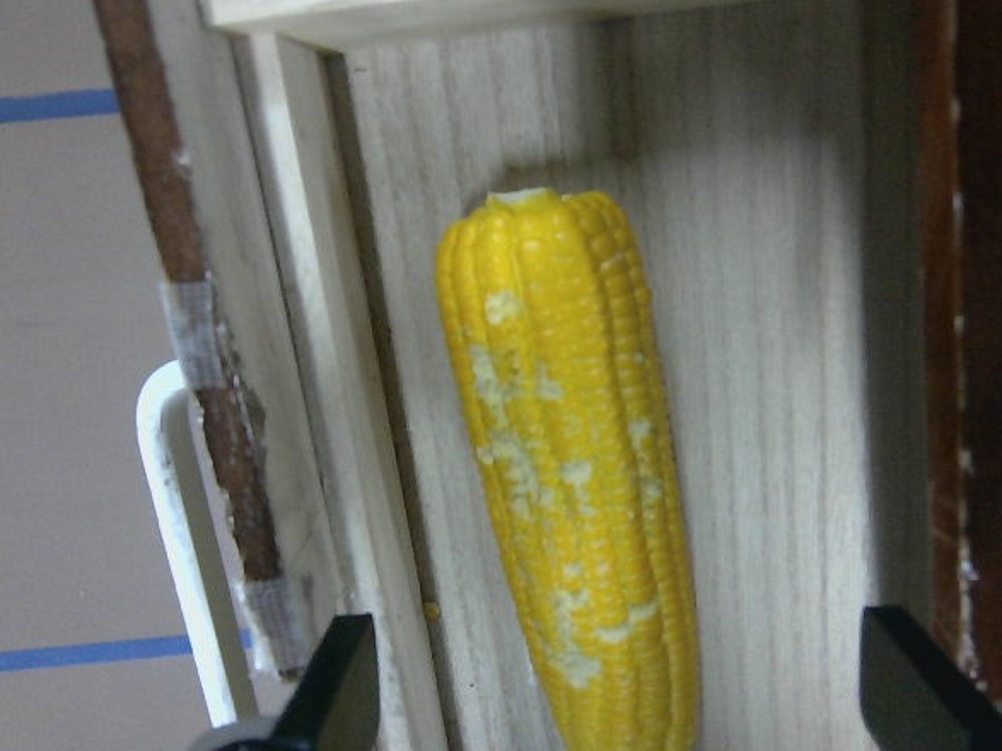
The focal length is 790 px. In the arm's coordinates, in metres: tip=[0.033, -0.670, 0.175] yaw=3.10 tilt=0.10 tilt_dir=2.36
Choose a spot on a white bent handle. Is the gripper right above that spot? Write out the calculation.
White bent handle: at (168, 451)
Where the gripper would land: (595, 564)
Offset right in the picture ≈ -0.102 m
Offset up in the picture ≈ 0.028 m
Picture right, in the arm's axes = (cos(yaw), sin(yaw)) = (cos(3.10), sin(3.10)) = (-0.999, 0.042)
Picture up, in the arm's axes = (-sin(yaw), cos(yaw)) = (-0.042, -0.999)
Move = offset right × picture right + offset up × picture up = -0.102 × (-0.999, 0.042) + 0.028 × (-0.042, -0.999) = (0.101, -0.032) m
Target = tip + move = (0.033, -0.670) + (0.101, -0.032) = (0.134, -0.702) m
Length of the move = √(0.101² + (-0.032)²) = 0.106 m
Lined up (within 0.02 m)? 0.106 ≥ 0.02, so no
